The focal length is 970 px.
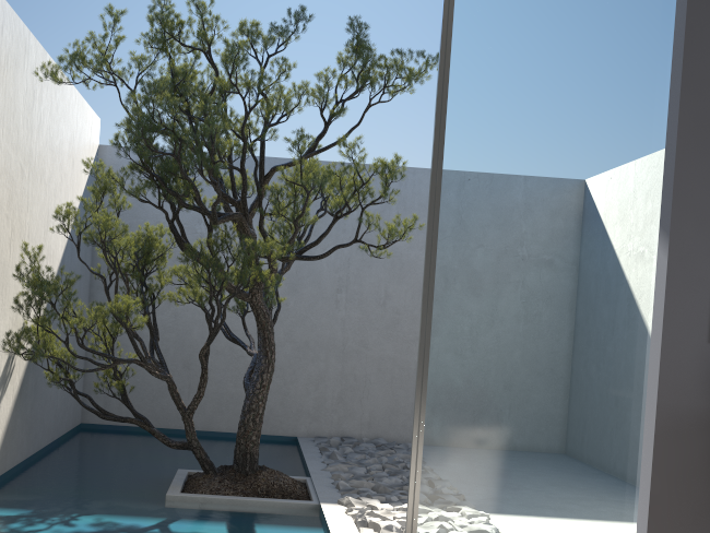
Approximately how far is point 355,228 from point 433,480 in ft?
19.9

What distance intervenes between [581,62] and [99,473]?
4681 mm

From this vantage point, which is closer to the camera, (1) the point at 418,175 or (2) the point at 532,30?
(2) the point at 532,30

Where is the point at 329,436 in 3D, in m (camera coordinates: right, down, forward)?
(-0.26, 1.69, 9.55)

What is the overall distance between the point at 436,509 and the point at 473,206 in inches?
46.7

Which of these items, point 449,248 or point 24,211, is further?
point 24,211

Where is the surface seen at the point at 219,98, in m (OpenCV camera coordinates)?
(-0.92, -1.13, 6.54)

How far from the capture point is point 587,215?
3.86 metres

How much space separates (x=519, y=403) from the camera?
3.80 metres

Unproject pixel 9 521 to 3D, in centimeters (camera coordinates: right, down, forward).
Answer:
(-193, 142, 519)

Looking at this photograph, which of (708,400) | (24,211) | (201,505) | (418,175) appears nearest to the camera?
(708,400)

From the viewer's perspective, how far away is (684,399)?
3748mm

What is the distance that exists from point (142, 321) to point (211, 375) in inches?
144

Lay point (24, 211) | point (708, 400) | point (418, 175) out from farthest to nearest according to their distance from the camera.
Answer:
point (418, 175) > point (24, 211) > point (708, 400)

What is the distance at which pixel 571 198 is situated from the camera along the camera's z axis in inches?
152

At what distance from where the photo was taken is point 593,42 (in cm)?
390

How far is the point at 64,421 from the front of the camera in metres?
8.44

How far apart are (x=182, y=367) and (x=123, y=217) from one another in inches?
62.5

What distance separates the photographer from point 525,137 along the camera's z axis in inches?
152

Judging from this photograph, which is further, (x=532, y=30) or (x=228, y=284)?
(x=228, y=284)

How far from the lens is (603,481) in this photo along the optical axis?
3.82 m

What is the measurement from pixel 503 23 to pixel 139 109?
267cm

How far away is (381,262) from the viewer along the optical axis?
969 centimetres
